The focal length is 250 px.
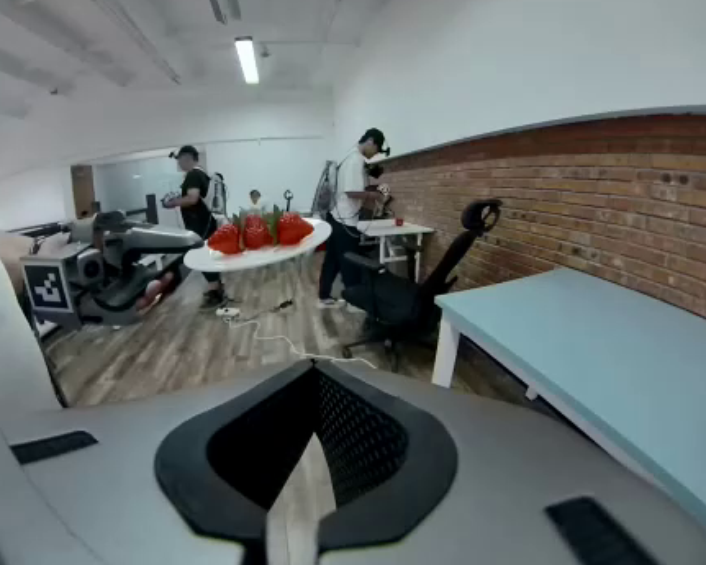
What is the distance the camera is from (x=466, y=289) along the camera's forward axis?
5.927ft

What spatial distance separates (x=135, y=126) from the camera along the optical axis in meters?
2.798

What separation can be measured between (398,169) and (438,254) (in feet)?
3.336

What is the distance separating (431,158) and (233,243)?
6.813ft

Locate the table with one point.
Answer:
[641, 377]

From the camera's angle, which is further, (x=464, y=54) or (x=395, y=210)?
(x=395, y=210)

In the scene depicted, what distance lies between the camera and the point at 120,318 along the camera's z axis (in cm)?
18.4

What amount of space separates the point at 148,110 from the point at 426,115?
4.590 metres

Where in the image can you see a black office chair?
[418,290]

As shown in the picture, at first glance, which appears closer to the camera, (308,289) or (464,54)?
(464,54)

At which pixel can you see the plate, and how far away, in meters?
(261,259), 0.219 meters

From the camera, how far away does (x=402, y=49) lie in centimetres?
157.9

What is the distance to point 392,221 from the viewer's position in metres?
2.290

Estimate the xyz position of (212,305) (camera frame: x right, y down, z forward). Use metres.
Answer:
(-1.406, 0.270, 2.283)

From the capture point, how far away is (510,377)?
1425 mm

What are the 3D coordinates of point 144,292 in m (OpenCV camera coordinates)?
(-0.206, 0.017, 0.200)

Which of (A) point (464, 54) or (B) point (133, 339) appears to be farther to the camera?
(B) point (133, 339)

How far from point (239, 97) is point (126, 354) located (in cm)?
412.9

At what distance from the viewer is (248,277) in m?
3.021

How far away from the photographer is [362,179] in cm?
177.4
